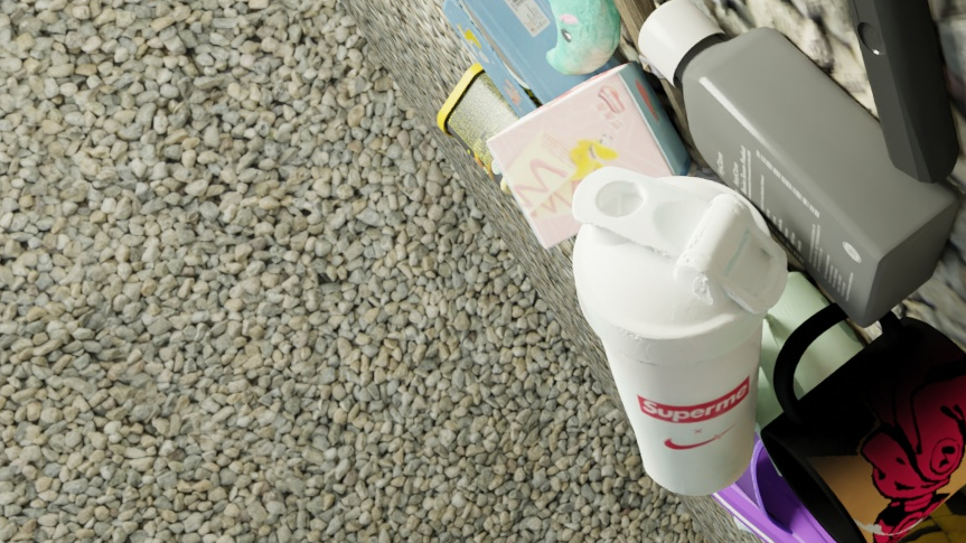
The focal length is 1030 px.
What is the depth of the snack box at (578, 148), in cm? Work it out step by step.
Opposite edges: (508, 190), (663, 105)
True span across the view ≈ 11.2 cm
Apparent span = √((663 − 508)² + (190 − 105)²) = 177 px
Distance from the camera = focal length × true span / apparent span = 1030 × 11.2 / 177 = 65.2 cm
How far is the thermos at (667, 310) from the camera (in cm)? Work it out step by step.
Opposite edges: (679, 175), (679, 495)
True span across the view ≈ 16.7 cm
Apparent span = 495 − 175 = 320 px
Distance from the camera = focal length × true span / apparent span = 1030 × 16.7 / 320 = 53.8 cm
